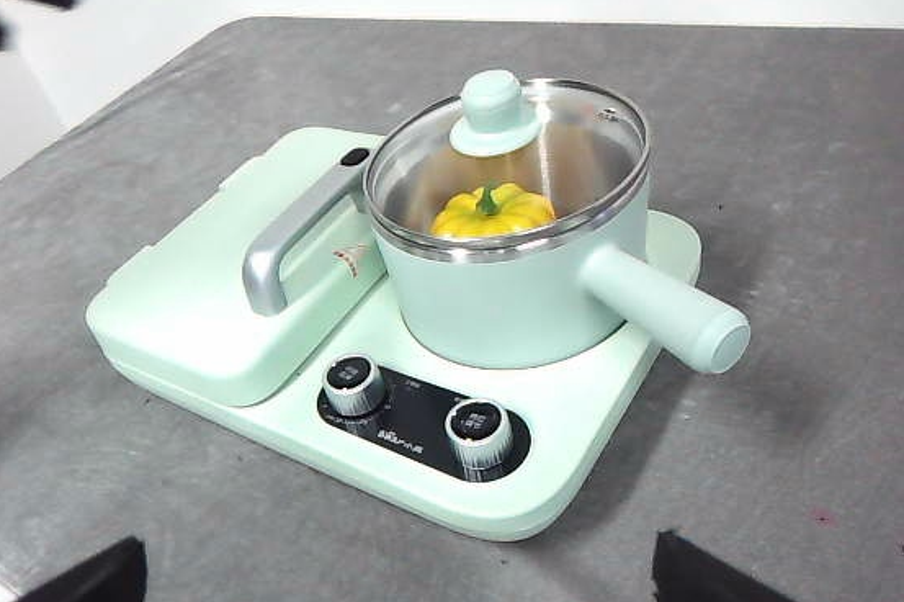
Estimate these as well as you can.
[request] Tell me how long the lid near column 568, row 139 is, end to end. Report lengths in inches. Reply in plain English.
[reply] Roughly 6.1 inches.
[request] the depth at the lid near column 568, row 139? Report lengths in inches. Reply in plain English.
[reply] Around 16.8 inches.
